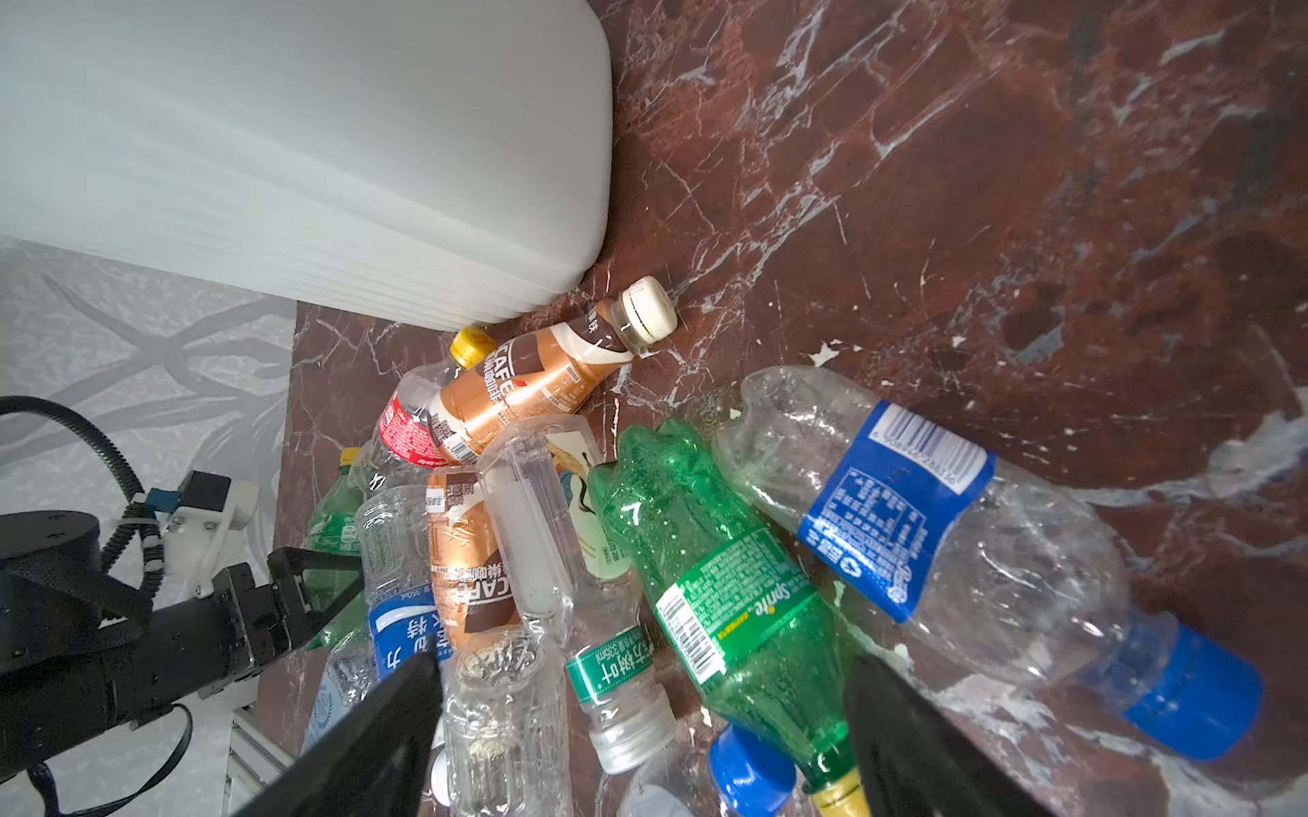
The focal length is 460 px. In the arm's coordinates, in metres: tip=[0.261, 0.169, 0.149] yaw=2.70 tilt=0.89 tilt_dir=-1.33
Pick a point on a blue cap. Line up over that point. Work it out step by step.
Blue cap: pixel (751, 770)
Where the gripper would land: (791, 598)
Offset right in the image ~ -0.020 m
Offset up in the image ~ -0.060 m
Image right, in the arm's axes = (cos(yaw), sin(yaw)) = (cos(2.70), sin(2.70)) = (-0.904, 0.427)
Image up, in the arm's axes = (-sin(yaw), cos(yaw)) = (-0.427, -0.904)
Move = offset right * image right + offset up * image up = -0.020 * (-0.904, 0.427) + (-0.060) * (-0.427, -0.904) = (0.044, 0.046) m
New position = tip + move = (0.261, 0.169) + (0.044, 0.046) = (0.305, 0.215) m
Length of the move = sqrt(0.044**2 + 0.046**2) = 0.064 m
Already lined up (within 0.02 m)? 0.064 >= 0.02, so no
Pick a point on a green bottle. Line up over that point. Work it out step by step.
Green bottle: pixel (742, 614)
Where the gripper would land: (791, 598)
Offset right in the image ~ -0.014 m
Offset up in the image ~ -0.006 m
Image right, in the arm's axes = (cos(yaw), sin(yaw)) = (cos(2.70), sin(2.70)) = (-0.904, 0.427)
Image up, in the arm's axes = (-sin(yaw), cos(yaw)) = (-0.427, -0.904)
Move = offset right * image right + offset up * image up = -0.014 * (-0.904, 0.427) + (-0.006) * (-0.427, -0.904) = (0.015, -0.001) m
New position = tip + move = (0.261, 0.169) + (0.015, -0.001) = (0.276, 0.168) m
Length of the move = sqrt(0.015**2 + (-0.001)**2) = 0.015 m
Already lined up (within 0.02 m)? 0.015 < 0.02, so yes
